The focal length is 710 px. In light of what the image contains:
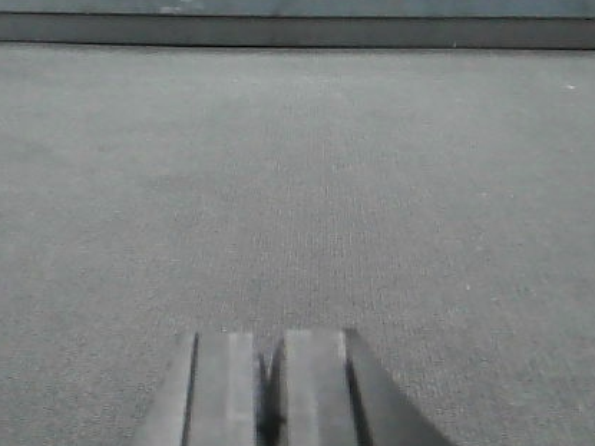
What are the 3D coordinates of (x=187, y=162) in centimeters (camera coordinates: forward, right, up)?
(57.4, -9.0, 4.9)

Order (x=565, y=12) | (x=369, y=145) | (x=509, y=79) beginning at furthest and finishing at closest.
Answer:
(x=565, y=12) → (x=509, y=79) → (x=369, y=145)

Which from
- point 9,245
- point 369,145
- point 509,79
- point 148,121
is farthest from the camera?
point 509,79

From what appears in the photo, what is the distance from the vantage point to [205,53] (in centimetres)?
89.9

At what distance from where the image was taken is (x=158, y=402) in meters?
0.10

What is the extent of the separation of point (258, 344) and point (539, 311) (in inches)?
5.99

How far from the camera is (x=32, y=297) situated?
0.39m

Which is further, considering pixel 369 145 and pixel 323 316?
pixel 369 145

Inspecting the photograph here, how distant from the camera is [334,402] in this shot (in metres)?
0.09

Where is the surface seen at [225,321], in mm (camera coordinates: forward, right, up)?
(377, -38, -52)

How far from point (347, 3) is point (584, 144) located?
15.38 inches

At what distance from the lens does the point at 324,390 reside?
9.7cm

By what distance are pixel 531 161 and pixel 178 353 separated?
1.738 feet

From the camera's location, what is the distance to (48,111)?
2.238ft

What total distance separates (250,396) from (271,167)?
47.8 centimetres

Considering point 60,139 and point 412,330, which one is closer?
point 412,330

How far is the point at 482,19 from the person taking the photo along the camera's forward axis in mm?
903

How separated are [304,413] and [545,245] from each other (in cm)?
39.8

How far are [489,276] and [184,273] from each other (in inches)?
7.04

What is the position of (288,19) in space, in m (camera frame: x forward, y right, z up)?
(0.912, -0.011, 0.265)

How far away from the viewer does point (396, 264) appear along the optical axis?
0.43 meters

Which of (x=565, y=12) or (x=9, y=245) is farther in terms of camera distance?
(x=565, y=12)

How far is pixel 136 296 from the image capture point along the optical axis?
1.301 ft
